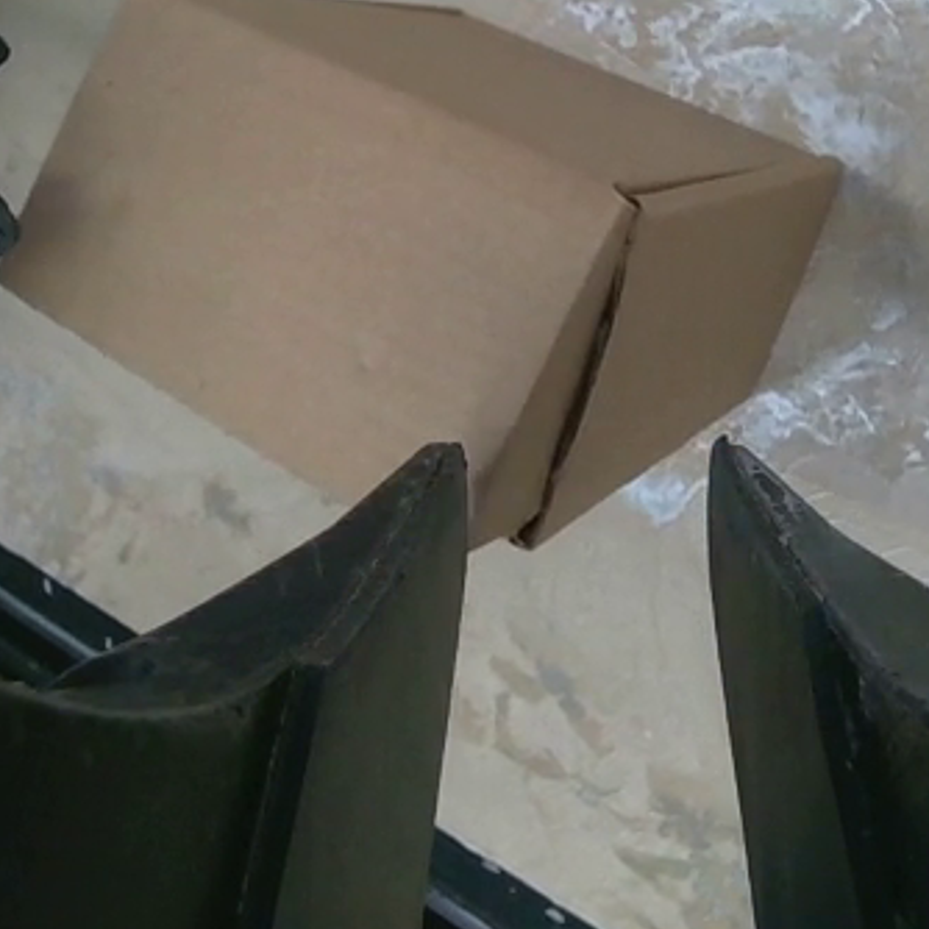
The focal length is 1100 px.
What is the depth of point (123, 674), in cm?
7.2
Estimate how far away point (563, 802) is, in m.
0.318
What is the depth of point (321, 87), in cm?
17.6
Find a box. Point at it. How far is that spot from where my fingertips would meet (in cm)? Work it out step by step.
Where the fingertips would meet: at (582, 463), depth ≈ 14.9 cm
Box: at (376, 229), depth ≈ 16.8 cm
Ahead = object depth − fingertip depth = 16.8 − 14.9 = 1.9 cm
Right of the fingertips ≈ -3.2 cm
Down from the fingertips ≈ -3.4 cm
Straight-line distance = √(ahead² + right² + down²) = √(1.9² + (-3.2)² + (-3.4)²) = 5.0 cm
